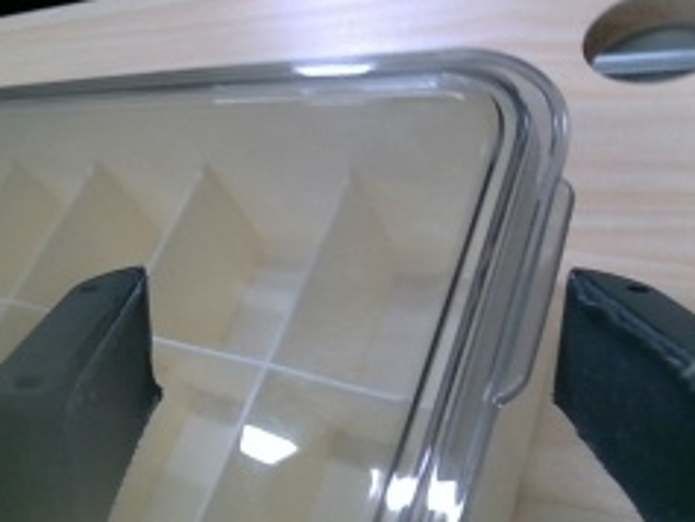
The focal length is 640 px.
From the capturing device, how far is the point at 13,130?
0.790ft

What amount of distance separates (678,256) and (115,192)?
0.194 metres

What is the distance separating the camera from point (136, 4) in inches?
16.86

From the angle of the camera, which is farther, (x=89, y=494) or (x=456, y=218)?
(x=456, y=218)

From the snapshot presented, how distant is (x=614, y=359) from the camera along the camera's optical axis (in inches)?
3.36

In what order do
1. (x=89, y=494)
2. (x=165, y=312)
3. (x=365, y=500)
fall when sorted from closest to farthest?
1. (x=89, y=494)
2. (x=365, y=500)
3. (x=165, y=312)

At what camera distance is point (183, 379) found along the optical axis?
206 millimetres

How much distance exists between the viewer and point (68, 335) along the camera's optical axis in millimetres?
76

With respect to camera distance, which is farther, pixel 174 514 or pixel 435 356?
pixel 174 514

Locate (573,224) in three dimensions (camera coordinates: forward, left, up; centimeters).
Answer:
(20.8, -7.1, 1.2)

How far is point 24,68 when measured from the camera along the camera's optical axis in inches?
17.52

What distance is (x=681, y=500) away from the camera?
74 mm

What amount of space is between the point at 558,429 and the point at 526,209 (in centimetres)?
8.1

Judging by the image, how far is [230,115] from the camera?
0.610 ft

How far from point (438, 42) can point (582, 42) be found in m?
0.060

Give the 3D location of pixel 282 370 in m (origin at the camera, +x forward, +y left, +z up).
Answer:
(0.153, 0.016, -0.027)

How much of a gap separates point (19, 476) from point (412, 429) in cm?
5.9
